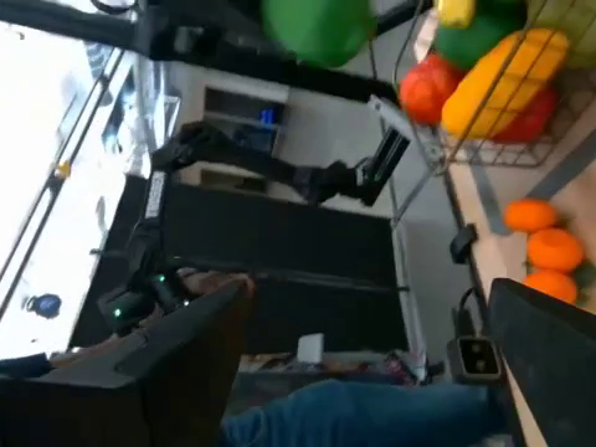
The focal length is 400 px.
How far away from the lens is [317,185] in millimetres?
806

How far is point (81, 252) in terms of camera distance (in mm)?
2796

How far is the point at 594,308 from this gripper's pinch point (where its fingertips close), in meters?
0.32

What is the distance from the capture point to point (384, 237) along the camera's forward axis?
265.3 centimetres

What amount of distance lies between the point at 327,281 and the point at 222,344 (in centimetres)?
229.9

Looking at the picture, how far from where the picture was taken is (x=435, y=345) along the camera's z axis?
81.51 inches

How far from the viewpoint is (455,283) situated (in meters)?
1.93

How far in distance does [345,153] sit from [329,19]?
3.85 metres

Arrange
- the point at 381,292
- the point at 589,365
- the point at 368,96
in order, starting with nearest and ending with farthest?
the point at 589,365
the point at 368,96
the point at 381,292

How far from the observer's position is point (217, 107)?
530.1cm

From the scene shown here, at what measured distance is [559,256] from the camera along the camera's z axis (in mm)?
325

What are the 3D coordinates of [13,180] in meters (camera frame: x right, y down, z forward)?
(-1.902, -0.287, 2.827)

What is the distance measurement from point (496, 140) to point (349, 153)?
350.9cm

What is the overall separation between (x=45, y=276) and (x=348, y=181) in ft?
8.26

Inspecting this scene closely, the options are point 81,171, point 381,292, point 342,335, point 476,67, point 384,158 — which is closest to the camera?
point 476,67

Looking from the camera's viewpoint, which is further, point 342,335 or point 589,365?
point 342,335

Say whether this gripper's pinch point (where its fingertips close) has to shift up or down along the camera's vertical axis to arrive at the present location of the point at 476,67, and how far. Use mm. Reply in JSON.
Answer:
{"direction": "up", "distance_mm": 154}

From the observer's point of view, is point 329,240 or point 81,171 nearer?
point 329,240

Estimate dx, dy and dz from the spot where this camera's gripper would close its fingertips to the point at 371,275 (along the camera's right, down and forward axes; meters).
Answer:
(0.442, 0.300, 2.355)

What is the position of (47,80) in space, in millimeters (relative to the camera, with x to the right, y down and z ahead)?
(-1968, -1134, 3316)

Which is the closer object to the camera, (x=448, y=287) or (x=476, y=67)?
(x=476, y=67)

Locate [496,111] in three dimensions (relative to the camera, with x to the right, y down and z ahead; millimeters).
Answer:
(170, -97, 331)

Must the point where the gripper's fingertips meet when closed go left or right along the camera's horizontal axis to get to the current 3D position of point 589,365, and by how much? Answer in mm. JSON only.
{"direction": "right", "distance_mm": 32}

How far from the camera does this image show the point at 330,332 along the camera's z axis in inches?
86.43

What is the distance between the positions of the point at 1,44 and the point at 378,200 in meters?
2.89

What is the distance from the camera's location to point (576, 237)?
343mm

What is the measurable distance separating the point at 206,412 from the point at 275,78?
59.7 centimetres
